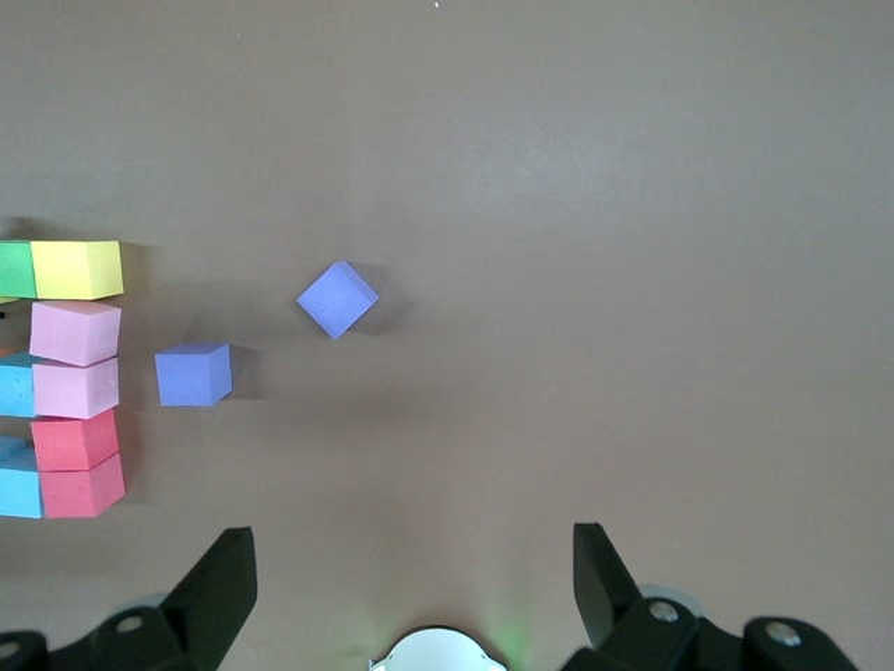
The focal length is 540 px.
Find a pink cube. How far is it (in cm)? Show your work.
Location: (73, 492)
Endpoints: (79, 471), (90, 516)
Size in the image = sqrt((90 - 79)**2 + (516 - 471)**2) = 46 px
True size ~ 5.6 cm
Depth = focal length * true size / size in the image = 540 * 5.6 / 46 = 65.7 cm
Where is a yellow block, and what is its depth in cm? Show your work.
Location: (73, 271)
Endpoints: (76, 298), (77, 242)
Size in the image = sqrt((77 - 76)**2 + (298 - 242)**2) = 56 px
True size ~ 6.1 cm
Depth = focal length * true size / size in the image = 540 * 6.1 / 56 = 58.8 cm
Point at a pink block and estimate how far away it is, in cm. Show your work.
Location: (73, 332)
Endpoints: (72, 363), (77, 300)
Size in the image = sqrt((77 - 72)**2 + (363 - 300)**2) = 63 px
True size ~ 7.1 cm
Depth = focal length * true size / size in the image = 540 * 7.1 / 63 = 60.9 cm
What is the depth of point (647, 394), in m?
0.666
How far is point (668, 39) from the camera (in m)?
0.589
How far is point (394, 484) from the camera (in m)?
0.693
